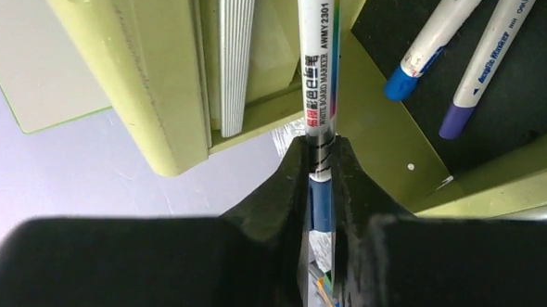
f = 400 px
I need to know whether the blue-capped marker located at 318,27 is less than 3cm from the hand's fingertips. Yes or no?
no
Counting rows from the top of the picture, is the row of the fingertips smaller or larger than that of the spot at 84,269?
smaller
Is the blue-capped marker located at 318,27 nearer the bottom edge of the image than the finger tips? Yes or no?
no
